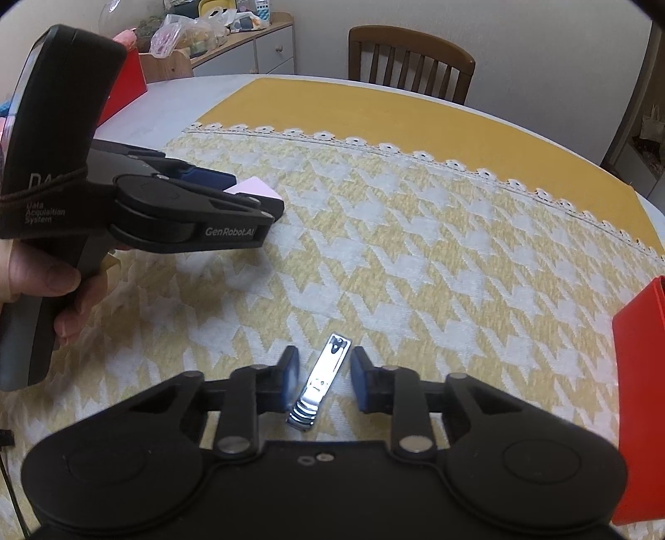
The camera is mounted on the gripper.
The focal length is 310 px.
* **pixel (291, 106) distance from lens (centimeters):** 34.9
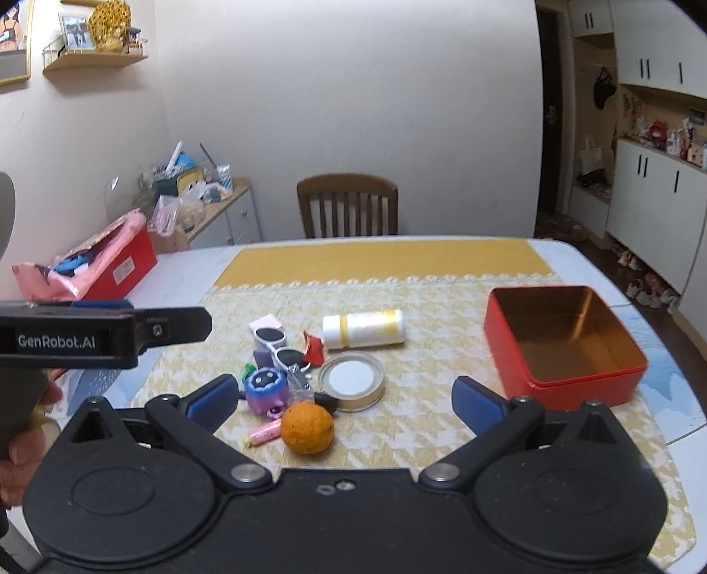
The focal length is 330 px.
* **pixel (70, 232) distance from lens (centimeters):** 63.9
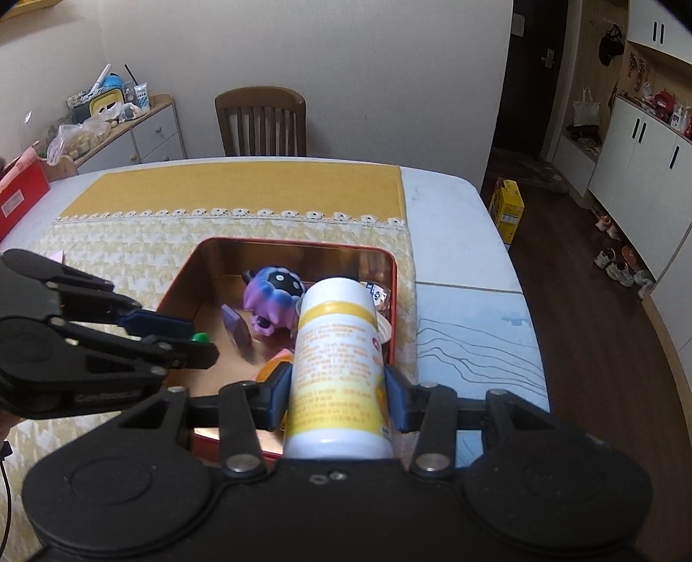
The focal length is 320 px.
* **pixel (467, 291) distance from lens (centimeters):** 32.6
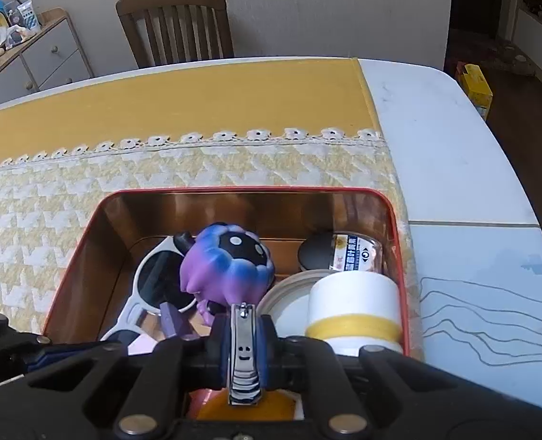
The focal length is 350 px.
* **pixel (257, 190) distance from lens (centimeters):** 20.9
